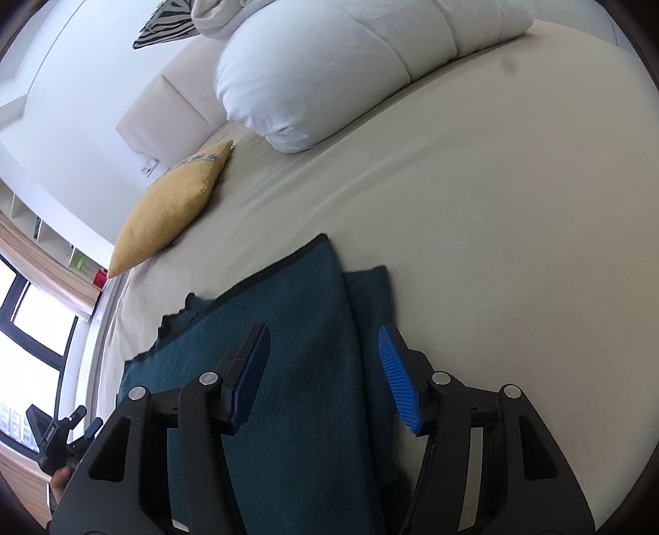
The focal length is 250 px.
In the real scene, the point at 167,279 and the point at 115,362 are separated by 27.4 cm, point to point.
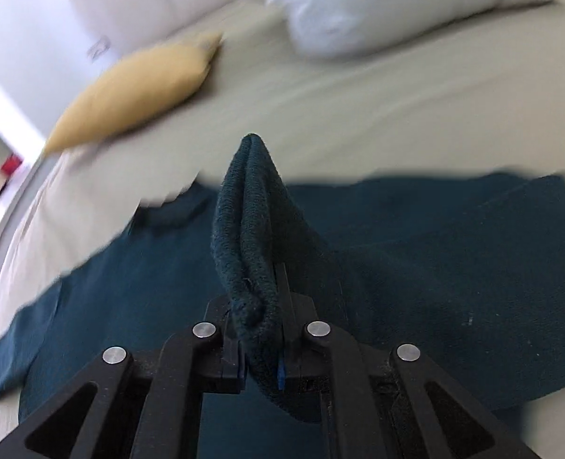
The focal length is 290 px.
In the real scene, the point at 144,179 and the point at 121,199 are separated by 3.7 cm, point to point.
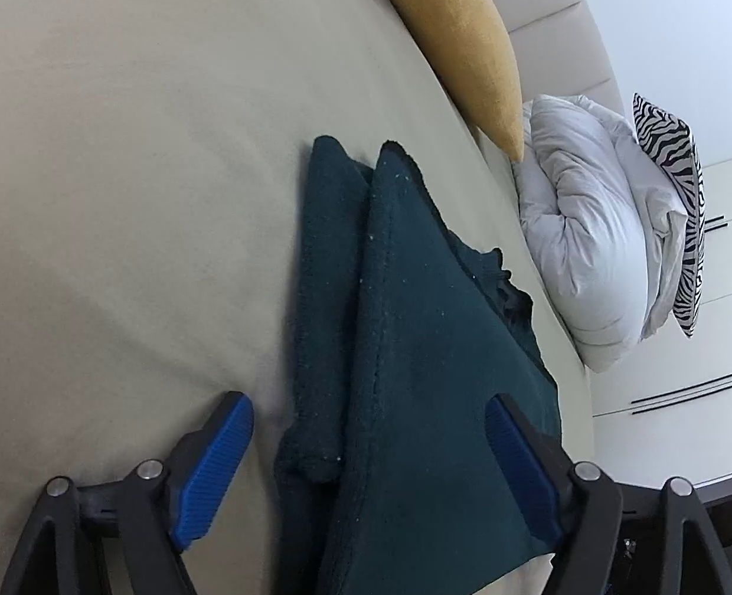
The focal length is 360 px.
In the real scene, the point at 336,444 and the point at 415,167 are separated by 15.6 cm, point to point.
